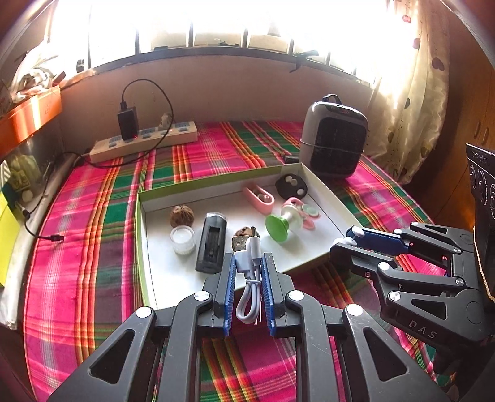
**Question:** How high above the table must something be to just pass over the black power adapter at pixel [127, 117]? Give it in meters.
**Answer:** Its top is 0.092 metres up.

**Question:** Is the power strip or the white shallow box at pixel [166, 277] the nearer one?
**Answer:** That would be the white shallow box.

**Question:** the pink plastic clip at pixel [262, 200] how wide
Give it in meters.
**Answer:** About 0.027 metres across.

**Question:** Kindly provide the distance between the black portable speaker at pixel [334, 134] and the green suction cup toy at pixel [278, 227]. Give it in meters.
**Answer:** roughly 0.185 metres

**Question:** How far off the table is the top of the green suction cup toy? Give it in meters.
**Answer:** Its top is 0.033 metres up.

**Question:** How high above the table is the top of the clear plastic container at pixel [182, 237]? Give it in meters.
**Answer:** Its top is 0.021 metres up.

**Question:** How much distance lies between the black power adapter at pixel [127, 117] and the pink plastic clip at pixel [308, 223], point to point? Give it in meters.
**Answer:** Approximately 0.397 metres.

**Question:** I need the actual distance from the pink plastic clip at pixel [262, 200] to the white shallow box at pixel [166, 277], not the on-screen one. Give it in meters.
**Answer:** 0.153 metres

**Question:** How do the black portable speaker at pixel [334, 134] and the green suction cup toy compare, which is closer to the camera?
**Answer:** Going with the green suction cup toy.

